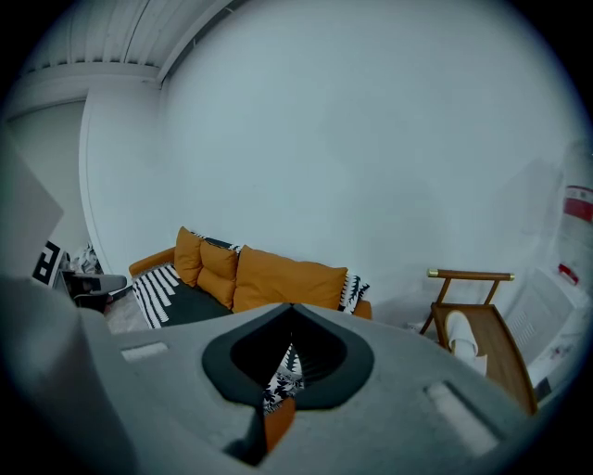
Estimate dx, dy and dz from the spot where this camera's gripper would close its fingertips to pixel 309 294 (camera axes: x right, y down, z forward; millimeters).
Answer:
(61, 164, 371)

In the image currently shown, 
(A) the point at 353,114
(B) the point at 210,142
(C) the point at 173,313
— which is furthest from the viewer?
(B) the point at 210,142

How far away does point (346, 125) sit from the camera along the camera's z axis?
41.3cm

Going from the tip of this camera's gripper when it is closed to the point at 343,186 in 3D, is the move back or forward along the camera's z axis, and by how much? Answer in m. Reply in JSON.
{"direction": "forward", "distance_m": 0.381}

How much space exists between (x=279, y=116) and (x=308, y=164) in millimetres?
269

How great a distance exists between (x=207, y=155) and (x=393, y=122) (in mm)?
1041

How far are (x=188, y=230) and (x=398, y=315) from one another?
1.702m

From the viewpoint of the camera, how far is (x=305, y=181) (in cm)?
55.0

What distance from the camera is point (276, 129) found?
536 mm

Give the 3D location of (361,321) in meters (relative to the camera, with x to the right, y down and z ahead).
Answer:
(0.042, 0.054, 0.073)

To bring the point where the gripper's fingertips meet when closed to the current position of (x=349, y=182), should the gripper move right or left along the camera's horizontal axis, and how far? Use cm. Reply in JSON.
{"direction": "right", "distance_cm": 21.1}

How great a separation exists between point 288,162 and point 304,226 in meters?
0.285

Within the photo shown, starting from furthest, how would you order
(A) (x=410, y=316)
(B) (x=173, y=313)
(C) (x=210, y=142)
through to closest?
(C) (x=210, y=142) > (B) (x=173, y=313) > (A) (x=410, y=316)

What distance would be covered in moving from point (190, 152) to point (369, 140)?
1.240m

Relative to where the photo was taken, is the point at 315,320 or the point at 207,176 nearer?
the point at 315,320

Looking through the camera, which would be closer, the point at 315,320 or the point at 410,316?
the point at 315,320

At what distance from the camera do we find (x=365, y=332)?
62 millimetres

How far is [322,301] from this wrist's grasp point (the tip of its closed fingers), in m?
0.411

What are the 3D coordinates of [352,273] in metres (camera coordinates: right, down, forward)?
(0.253, 0.169, 0.566)

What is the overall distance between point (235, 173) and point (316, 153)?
18.20 inches

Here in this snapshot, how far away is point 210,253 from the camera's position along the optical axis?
2.579 feet

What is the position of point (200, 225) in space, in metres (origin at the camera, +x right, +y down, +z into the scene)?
(-0.769, -0.066, 1.036)

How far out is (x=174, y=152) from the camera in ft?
3.369

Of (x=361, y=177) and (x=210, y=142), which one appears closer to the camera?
(x=361, y=177)

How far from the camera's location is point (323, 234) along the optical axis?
578 millimetres

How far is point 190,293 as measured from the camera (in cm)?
77.4

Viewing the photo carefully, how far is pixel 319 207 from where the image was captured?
1.822ft
